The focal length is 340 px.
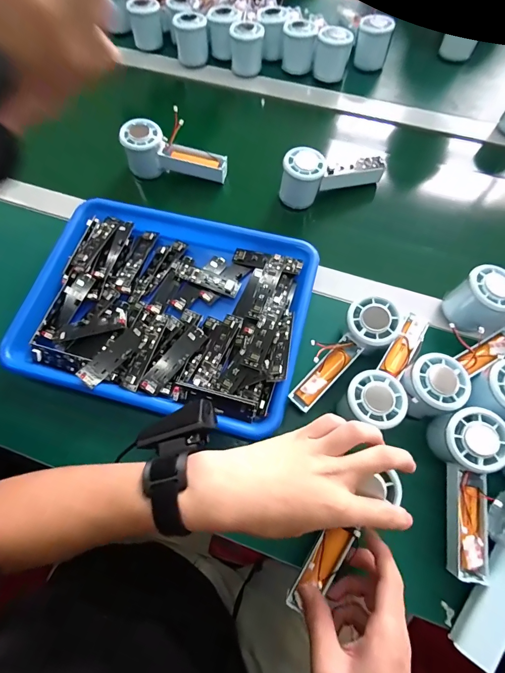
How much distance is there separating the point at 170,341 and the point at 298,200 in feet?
0.899

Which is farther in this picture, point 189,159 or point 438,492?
point 189,159

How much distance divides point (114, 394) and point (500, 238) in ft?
4.353

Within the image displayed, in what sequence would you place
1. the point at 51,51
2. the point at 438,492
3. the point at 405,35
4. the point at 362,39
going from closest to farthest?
the point at 51,51
the point at 438,492
the point at 362,39
the point at 405,35

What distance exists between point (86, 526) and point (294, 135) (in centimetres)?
75.8

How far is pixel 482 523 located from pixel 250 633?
0.324 m

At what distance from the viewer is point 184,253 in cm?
45.9

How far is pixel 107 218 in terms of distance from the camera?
0.476 meters

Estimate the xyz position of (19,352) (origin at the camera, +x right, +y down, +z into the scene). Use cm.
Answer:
(-27.7, 1.9, 40.8)

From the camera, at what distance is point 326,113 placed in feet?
2.174

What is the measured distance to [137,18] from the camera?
24.27 inches

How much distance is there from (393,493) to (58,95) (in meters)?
0.395

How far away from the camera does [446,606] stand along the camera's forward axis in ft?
1.060

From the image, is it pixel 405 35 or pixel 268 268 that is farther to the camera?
pixel 405 35

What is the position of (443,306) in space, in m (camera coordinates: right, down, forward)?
(0.235, -0.036, 0.423)

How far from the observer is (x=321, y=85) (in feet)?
2.006

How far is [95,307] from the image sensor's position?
429mm

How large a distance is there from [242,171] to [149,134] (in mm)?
352

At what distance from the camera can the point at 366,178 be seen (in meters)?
0.493

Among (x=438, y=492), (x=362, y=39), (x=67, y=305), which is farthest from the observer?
(x=362, y=39)

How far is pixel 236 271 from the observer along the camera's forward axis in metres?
0.448

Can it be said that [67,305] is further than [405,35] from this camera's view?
No

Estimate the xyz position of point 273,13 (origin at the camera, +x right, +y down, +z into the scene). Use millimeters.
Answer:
(36, -557, 591)
